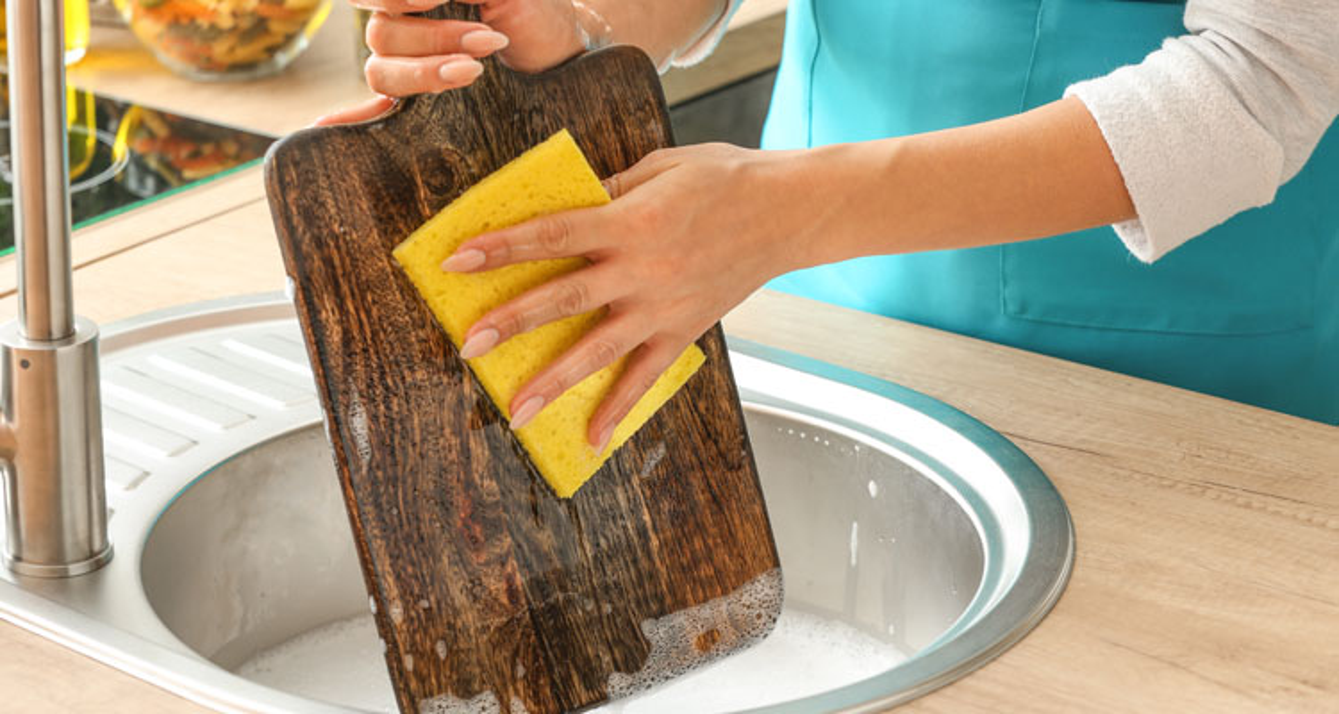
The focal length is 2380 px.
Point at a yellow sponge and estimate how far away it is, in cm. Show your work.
Position in the image: (541, 345)
Edges: (484, 181), (591, 473)
Size in the image = sqrt((591 - 484)^2 + (473 - 181)^2) = 311 px
Real size: about 13.9 cm
Distance from the camera = focal length * real size / size in the image = 2380 * 13.9 / 311 = 106.4 cm
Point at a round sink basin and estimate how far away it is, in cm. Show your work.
Position in the image: (841, 525)
Edges: (149, 582), (1070, 532)
Size in the image = sqrt((1070 - 149)^2 + (582 - 532)^2) = 922 px
Real size: about 46.9 cm
Distance from the camera = focal length * real size / size in the image = 2380 * 46.9 / 922 = 121.1 cm
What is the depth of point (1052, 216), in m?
1.16
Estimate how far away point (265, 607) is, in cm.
122.7
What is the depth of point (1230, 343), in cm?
137.3
